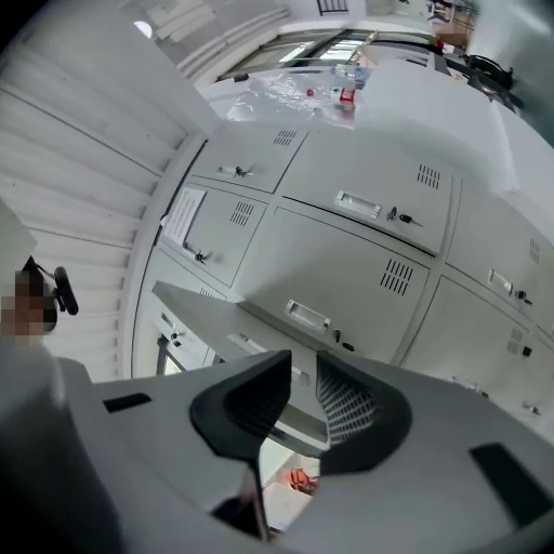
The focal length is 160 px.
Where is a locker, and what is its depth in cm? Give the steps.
Location: (335, 286)
Opposite edges: (308, 334), (351, 235)
Size in the image = √((351 − 308)² + (334 − 235)²) = 108 px
True size ≈ 25.2 cm
Depth = focal length × true size / size in the image = 160 × 25.2 / 108 = 37.3 cm
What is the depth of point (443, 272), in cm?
31.3
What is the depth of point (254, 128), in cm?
47.3
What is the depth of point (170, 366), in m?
1.470
